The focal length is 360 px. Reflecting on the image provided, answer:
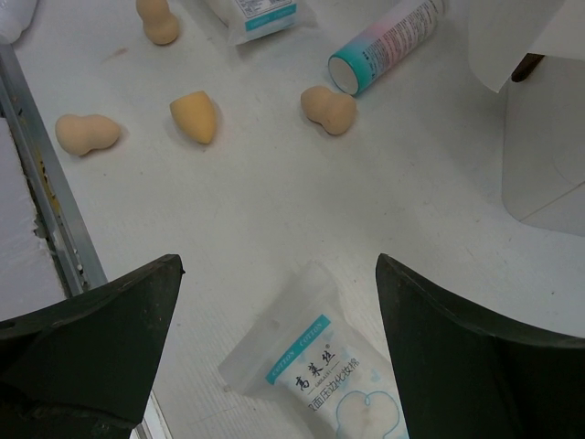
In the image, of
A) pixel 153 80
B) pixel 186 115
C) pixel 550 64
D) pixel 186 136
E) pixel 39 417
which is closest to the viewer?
pixel 39 417

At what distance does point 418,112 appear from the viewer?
1.169ft

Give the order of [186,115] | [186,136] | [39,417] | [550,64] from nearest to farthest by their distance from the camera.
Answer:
[39,417] < [550,64] < [186,115] < [186,136]

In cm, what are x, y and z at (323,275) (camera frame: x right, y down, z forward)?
(2.4, 4.1, 28.9)

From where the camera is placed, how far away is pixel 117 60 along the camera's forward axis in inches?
15.82

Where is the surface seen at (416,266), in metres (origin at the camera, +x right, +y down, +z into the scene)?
(0.107, 0.036, 0.308)

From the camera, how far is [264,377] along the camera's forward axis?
256mm

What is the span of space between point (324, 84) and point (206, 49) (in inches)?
5.55

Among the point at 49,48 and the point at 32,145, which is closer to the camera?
the point at 32,145

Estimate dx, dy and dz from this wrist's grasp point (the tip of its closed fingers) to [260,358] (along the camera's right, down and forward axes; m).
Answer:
(-0.018, 0.083, 0.116)

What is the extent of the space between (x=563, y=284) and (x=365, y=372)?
191 mm

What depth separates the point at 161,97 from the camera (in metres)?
0.382

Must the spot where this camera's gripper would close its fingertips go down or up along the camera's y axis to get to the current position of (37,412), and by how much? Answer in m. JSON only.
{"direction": "down", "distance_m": 0.020}

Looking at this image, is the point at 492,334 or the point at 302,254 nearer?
the point at 492,334

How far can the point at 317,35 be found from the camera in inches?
15.57

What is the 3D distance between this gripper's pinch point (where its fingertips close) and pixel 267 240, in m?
0.175

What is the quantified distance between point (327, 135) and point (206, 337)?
0.719 feet

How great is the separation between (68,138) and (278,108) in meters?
0.204

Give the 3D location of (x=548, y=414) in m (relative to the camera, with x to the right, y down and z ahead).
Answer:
(0.040, 0.030, 0.055)

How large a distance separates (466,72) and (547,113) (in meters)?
0.130

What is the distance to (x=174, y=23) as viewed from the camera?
391 mm

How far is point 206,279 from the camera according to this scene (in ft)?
1.037

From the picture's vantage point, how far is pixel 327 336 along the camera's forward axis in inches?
10.04

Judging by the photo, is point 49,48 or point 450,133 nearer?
point 450,133

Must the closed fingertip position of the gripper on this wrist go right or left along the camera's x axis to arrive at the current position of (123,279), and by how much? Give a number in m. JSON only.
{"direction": "left", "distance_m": 0.047}

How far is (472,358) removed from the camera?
0.236 ft

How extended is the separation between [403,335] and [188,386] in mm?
232
